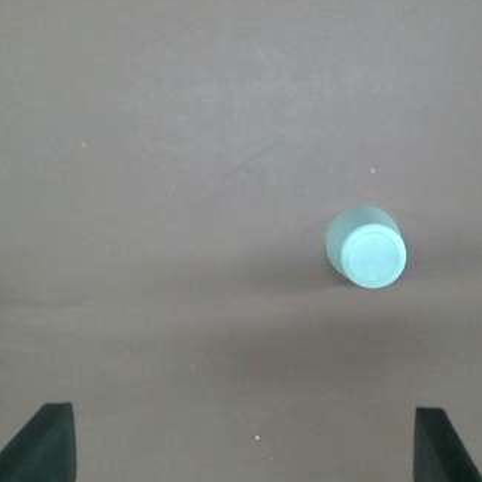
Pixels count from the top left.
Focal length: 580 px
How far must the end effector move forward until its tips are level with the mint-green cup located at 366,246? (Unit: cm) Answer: 32.7 cm more.
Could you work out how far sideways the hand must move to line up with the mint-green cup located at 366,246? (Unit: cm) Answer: 7.9 cm right, roughly.
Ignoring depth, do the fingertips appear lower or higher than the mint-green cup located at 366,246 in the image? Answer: In the image, the fingertips appear lower than the mint-green cup located at 366,246.
